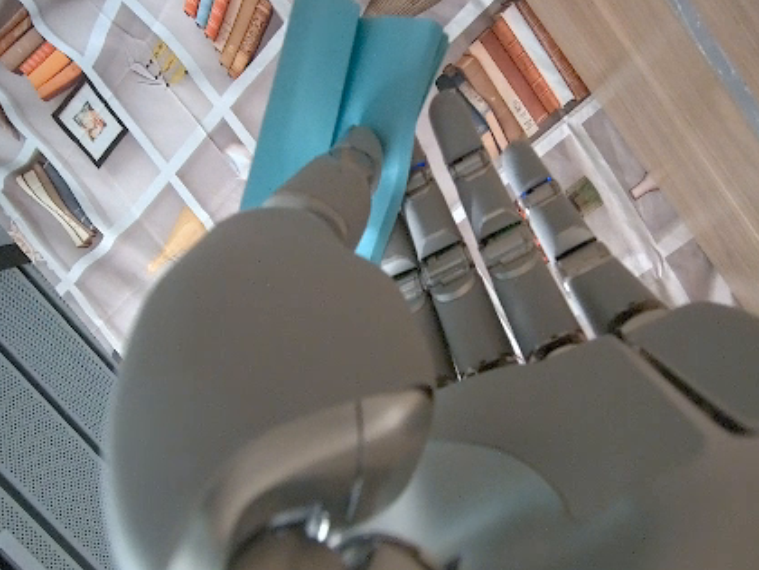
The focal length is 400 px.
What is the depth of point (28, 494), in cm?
103.0
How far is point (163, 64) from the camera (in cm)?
58.8
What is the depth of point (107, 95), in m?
0.62
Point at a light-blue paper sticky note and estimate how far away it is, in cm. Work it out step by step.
Location: (358, 67)
Edges: (271, 93), (413, 134)
Apparent size = √((413 − 271)² + (134 − 93)²) = 148 px
True size ≈ 4.7 cm
Distance = focal length × true size / apparent size = 400 × 4.7 / 148 = 12.7 cm
